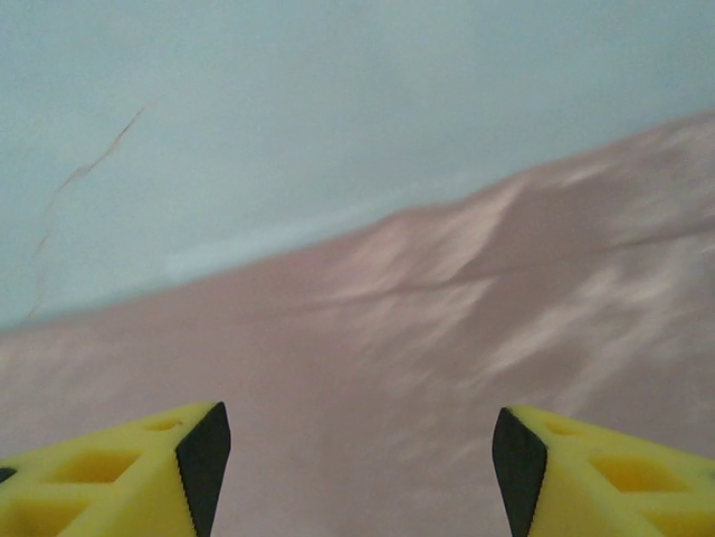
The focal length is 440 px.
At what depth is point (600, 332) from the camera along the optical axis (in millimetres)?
145

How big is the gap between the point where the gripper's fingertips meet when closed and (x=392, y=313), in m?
0.07

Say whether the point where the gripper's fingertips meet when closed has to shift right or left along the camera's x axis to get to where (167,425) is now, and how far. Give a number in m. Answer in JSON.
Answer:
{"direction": "left", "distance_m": 0.036}

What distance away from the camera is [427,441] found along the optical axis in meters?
0.16

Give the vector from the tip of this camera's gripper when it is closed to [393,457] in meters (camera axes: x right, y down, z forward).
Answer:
(0.013, 0.037, 0.071)

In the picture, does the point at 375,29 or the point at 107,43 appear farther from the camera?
the point at 107,43

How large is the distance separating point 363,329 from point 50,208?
165 mm

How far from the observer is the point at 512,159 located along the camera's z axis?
152 mm

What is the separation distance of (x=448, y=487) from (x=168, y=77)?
0.664ft

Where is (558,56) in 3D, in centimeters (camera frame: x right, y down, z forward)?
(6.9, -7.2, 14.7)

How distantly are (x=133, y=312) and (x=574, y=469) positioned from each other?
0.19 m

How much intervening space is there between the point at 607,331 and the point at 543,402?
0.104 feet

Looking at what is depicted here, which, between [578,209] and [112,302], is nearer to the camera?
[578,209]

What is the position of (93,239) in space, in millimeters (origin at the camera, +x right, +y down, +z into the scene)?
(-123, -13, 204)

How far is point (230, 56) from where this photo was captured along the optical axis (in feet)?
0.60

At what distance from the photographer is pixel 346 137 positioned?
6.63 inches

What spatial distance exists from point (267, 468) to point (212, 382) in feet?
0.14

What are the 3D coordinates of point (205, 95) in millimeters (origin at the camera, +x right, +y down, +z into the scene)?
(-64, -73, 186)

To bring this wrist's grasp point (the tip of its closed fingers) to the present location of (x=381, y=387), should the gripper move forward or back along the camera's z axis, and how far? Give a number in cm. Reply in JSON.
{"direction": "forward", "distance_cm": 7.2}

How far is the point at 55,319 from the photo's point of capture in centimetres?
21.1

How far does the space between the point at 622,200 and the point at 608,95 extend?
0.115ft

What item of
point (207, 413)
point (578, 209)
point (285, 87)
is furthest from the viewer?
point (285, 87)

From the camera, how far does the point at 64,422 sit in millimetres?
210

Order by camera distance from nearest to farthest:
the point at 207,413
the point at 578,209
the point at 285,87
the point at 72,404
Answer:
the point at 207,413 < the point at 578,209 < the point at 285,87 < the point at 72,404

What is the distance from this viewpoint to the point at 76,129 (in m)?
0.21

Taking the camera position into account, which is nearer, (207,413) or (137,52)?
(207,413)

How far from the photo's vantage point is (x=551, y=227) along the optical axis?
0.15m
